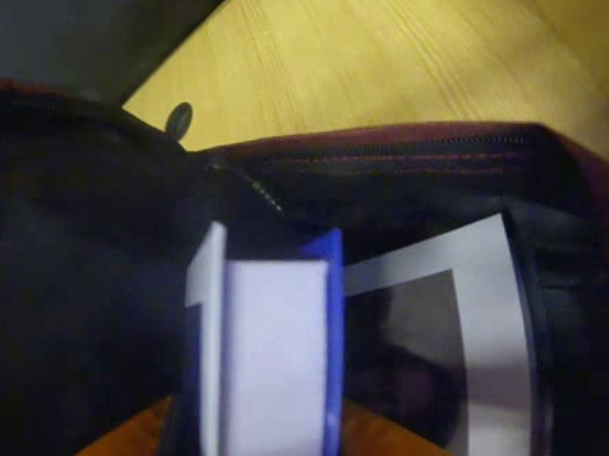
Input: Which one is closer up, the blue-covered book near <264, 428> or pixel <187, 120>? Reply in plain English.
Output: Looks like the blue-covered book near <264, 428>.
Input: What's the camera depth reading for pixel <172, 95>? Reply in plain English.
Output: Roughly 495 mm.
Input: Estimate the distance from the camera to pixel <232, 10>. Reply in plain English.
Output: Somewhere near 439 mm.
Input: Who's farther from the camera here, pixel <393, 98> or pixel <138, 430>? Reply in plain English.
Output: Pixel <393, 98> sits farther back.
Input: How far into the scene is pixel <135, 452>, counting from the camera? Reply in plain English.
Output: Roughly 97 mm from the viewpoint.
